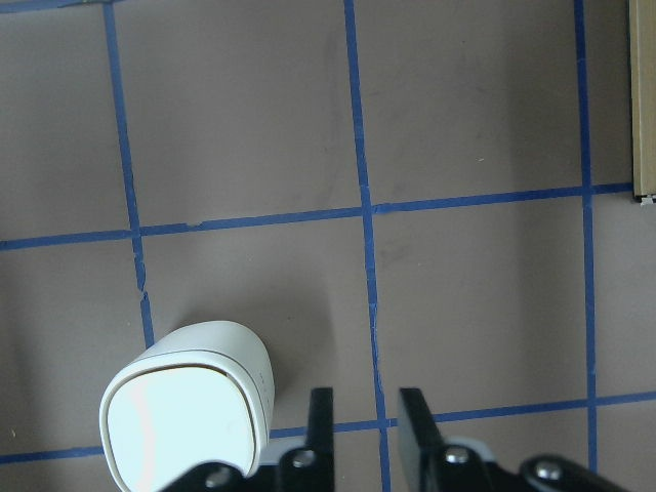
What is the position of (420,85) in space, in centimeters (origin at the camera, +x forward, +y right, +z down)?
(48.3, 8.8, -16.0)

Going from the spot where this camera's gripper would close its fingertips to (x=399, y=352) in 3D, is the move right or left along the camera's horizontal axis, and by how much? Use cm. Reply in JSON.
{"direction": "right", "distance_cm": 6.0}

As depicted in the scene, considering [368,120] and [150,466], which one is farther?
[368,120]

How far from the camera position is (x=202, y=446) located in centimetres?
38.1

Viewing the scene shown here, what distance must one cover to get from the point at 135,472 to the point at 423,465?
34.7cm

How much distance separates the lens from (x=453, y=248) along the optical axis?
0.50 meters

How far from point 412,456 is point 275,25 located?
0.45 m

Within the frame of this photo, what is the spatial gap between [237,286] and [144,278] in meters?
0.10

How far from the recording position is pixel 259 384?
16.01 inches

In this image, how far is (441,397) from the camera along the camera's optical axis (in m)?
0.52

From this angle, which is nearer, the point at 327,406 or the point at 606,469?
the point at 327,406

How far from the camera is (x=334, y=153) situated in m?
0.49

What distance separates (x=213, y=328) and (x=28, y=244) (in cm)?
22.0

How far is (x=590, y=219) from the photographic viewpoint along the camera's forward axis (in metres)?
0.50

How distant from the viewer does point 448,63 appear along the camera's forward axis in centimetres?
48.1

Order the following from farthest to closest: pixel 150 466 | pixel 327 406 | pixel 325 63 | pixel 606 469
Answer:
pixel 606 469, pixel 325 63, pixel 150 466, pixel 327 406

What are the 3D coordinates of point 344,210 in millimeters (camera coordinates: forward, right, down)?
(497, 11, -34)

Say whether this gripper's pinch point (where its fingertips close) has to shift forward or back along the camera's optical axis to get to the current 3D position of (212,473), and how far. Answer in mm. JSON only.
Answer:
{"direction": "back", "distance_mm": 57}

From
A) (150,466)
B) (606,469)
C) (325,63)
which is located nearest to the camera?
(150,466)

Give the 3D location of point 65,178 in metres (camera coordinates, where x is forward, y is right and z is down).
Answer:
(0.485, -0.276, -0.066)

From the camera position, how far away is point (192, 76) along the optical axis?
18.74 inches

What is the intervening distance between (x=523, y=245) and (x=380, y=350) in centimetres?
18.9

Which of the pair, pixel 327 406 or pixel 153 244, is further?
pixel 153 244

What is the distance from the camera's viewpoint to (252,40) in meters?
0.47

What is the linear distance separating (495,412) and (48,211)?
1.722 ft

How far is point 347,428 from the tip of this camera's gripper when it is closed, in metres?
0.39

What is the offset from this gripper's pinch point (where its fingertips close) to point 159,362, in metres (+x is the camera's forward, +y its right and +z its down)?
(0.213, -0.148, 0.034)
